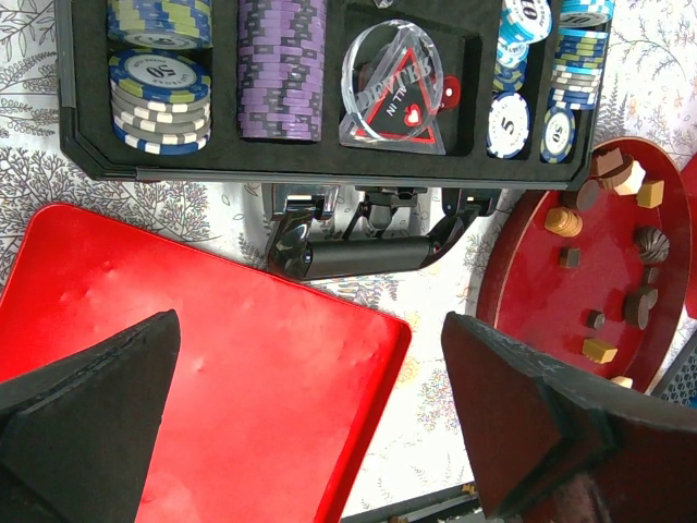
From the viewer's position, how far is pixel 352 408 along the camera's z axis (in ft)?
1.108

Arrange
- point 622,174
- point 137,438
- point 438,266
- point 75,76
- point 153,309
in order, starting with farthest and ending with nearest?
point 622,174 > point 438,266 > point 153,309 > point 75,76 > point 137,438

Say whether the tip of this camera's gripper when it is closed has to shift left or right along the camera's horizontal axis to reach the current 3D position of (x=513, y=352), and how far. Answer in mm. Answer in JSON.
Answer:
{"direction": "right", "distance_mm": 49}

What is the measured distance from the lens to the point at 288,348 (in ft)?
0.981

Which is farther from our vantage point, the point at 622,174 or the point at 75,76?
the point at 622,174

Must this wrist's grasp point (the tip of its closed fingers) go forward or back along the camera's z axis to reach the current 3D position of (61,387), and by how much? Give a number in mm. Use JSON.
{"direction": "back", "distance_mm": 67}

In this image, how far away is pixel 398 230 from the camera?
1.077ft

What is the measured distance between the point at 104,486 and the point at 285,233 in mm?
165

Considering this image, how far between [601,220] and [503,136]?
215 mm

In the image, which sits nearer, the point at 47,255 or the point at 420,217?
the point at 47,255

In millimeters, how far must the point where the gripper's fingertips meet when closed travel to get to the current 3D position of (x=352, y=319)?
174

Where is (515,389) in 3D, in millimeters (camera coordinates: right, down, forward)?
(35, 27, 99)

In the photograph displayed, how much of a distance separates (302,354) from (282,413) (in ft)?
0.136

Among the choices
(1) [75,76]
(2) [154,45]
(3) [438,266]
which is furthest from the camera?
(3) [438,266]

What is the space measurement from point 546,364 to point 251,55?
165 millimetres

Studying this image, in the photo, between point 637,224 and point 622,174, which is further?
point 637,224

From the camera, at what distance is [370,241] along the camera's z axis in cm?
29.3

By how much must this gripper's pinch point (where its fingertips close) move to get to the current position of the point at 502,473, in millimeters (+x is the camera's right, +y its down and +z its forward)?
(46, 27, -43)

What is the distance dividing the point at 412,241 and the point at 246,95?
151mm

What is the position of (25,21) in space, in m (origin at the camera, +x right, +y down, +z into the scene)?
(-0.141, -0.105, 0.195)

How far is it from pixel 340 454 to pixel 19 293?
0.236m

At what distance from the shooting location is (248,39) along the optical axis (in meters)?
0.193

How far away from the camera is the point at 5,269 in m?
0.207

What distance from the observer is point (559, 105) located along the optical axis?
12.22 inches

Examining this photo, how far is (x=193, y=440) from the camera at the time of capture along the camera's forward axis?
0.276 meters

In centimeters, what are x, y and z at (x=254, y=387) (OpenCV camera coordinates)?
(-6.0, 7.9, 29.1)

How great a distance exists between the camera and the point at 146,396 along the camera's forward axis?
0.387ft
